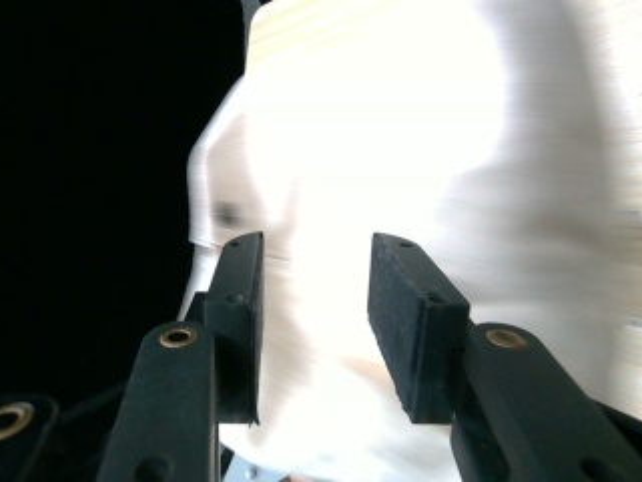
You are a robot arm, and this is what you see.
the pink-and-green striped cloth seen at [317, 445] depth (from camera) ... Not visible.
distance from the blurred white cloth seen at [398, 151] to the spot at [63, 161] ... 76.6 cm.
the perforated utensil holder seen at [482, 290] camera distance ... Not visible.
